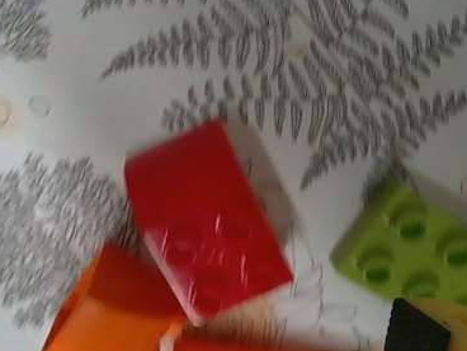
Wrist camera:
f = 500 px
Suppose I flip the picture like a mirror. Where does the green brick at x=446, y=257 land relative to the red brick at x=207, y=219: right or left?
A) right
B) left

B

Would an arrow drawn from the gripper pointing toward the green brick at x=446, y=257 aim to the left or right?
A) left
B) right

B

